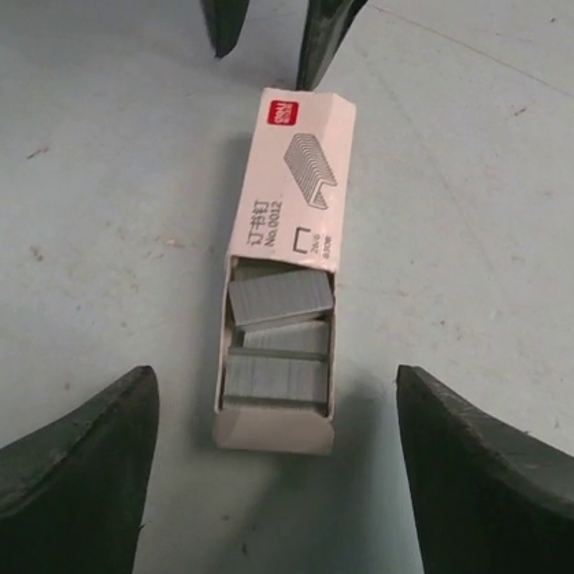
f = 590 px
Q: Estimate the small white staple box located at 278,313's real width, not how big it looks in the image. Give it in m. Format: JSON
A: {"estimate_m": 0.03}
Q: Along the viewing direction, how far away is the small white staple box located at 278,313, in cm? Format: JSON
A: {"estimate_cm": 15}
